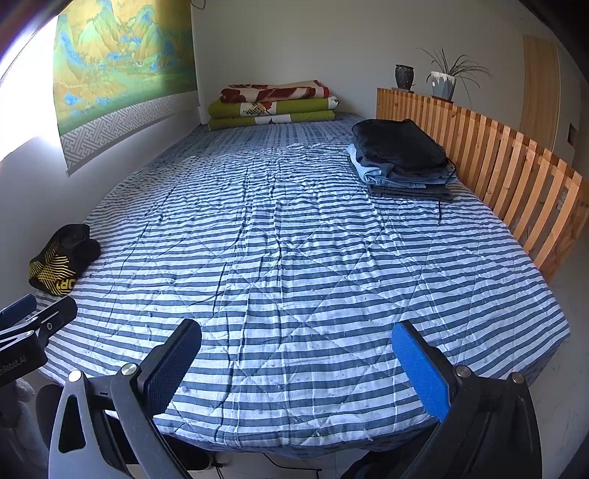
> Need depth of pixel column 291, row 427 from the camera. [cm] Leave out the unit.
19.8
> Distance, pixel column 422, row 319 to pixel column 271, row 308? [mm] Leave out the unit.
223
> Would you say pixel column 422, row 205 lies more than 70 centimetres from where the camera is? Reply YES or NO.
NO
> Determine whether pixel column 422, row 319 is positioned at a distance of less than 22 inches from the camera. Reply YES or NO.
YES
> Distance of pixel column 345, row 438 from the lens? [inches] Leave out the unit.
7.3
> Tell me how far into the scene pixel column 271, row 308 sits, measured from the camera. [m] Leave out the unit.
0.322
